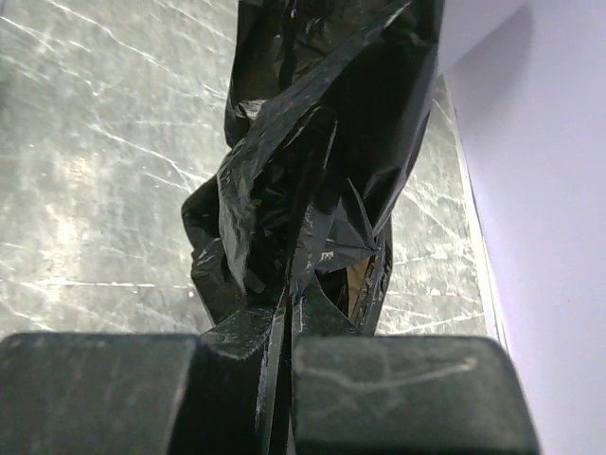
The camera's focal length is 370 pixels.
Q1. How far does the camera sit from point (517, 354) (millimetres)? Roughly is fine.
A1. 593mm

Q2. Less than 44mm from the camera: is that where the crumpled black plastic trash bag at (312, 143) is?
A2. No

Q3. Pick the farther one: point (538, 303) or point (591, 369).
A3. Point (538, 303)

Q4. Estimate the extra distance from the camera to point (516, 119) compared with point (39, 95). Measure in millimetres. Roughly is fine.
A4. 153mm

Q5. So how far away from us is point (146, 118) in this picture (millimetres)? Roughly is fine.
A5. 492mm

Q6. Between the crumpled black plastic trash bag at (312, 143) and point (538, 303), how far is it (millimetres)? Roughly is fine.
A6. 589mm

Q7. Point (565, 60) — depth (millimetres)? Roughly is fine.
A7. 531mm

Q8. If you stretched a string from point (146, 118) straight to point (591, 369), how long would it be (millimetres)? Roughly is fine.
A8. 671mm

